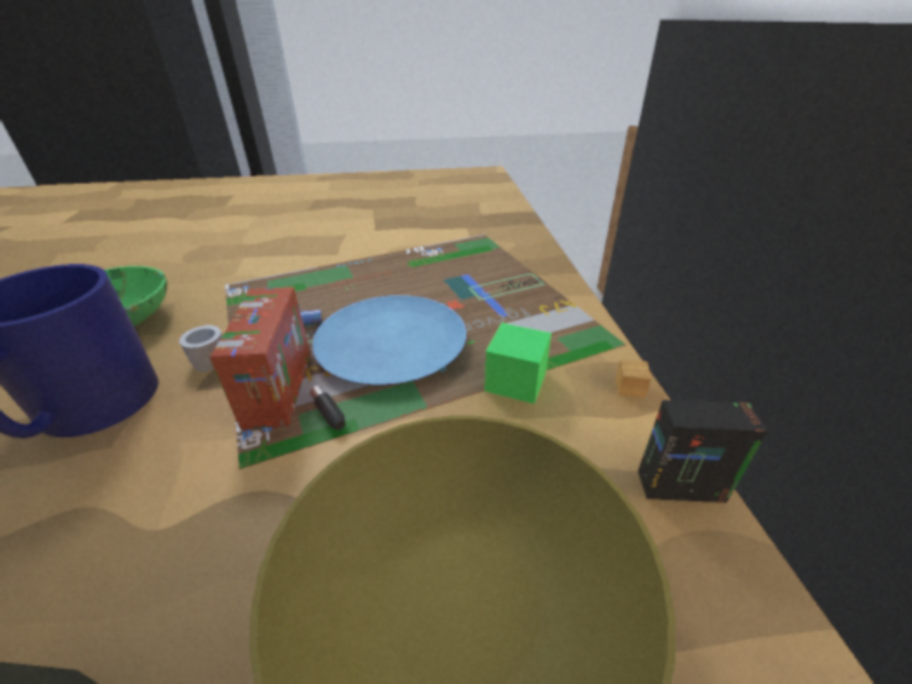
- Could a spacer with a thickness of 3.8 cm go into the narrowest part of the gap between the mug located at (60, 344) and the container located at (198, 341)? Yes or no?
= no
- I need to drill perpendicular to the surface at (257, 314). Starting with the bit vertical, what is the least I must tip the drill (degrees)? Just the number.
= 0
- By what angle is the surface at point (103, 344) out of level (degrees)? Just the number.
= 89
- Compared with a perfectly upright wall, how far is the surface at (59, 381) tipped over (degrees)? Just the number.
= 1
